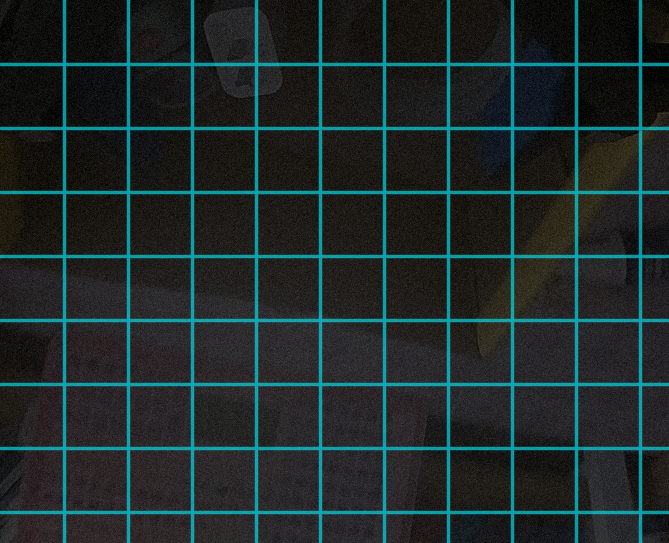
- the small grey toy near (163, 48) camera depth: 0.283m.
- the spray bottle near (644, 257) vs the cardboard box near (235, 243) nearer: The cardboard box.
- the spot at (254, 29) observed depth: 0.266m.
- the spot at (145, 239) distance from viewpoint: 0.306m.
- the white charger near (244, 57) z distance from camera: 0.277m.
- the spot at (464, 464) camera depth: 0.597m.
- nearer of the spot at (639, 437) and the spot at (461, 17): The spot at (461, 17).
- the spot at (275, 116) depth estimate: 0.362m.
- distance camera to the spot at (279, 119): 0.363m.
